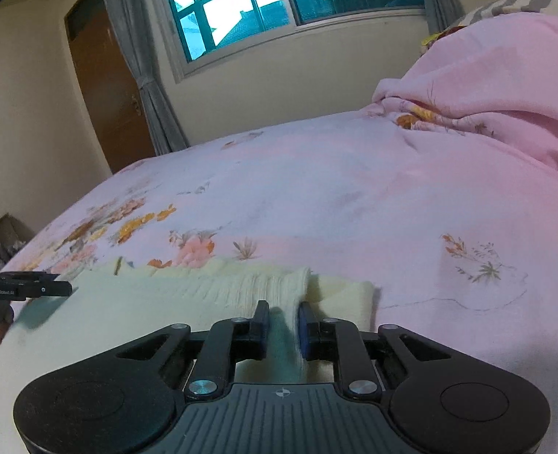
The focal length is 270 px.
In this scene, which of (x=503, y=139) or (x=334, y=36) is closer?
(x=503, y=139)

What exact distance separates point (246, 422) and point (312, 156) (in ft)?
1.314

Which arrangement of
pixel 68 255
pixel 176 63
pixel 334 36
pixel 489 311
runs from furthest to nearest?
1. pixel 176 63
2. pixel 334 36
3. pixel 68 255
4. pixel 489 311

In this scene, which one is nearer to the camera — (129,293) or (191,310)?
(191,310)

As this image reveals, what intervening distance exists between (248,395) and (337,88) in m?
1.517

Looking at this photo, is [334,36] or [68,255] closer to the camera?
[68,255]

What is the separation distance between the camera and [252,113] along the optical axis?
60.93 inches

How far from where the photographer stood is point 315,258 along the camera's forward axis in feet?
0.647

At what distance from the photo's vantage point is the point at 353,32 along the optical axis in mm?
1111

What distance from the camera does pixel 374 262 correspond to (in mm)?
174

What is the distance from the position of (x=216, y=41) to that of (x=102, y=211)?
4.820 feet

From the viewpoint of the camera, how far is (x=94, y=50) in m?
1.579

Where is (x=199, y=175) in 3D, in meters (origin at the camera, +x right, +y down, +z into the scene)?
(-0.163, -0.106, 0.531)

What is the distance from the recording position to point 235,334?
3.40 inches

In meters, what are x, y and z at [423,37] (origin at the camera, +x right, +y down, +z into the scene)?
(0.725, -0.986, 0.984)

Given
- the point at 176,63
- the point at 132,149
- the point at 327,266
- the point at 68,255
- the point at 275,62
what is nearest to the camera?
the point at 327,266

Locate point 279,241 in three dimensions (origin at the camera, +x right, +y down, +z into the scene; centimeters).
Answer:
(0.1, 1.2, 23.2)

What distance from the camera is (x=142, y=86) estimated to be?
1.519m

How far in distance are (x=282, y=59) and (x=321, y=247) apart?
4.842 ft

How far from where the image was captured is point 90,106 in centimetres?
191.7

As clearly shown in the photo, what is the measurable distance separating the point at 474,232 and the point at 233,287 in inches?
6.88

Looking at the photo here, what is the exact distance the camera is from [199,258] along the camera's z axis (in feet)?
0.817

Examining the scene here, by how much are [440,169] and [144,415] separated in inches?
11.46
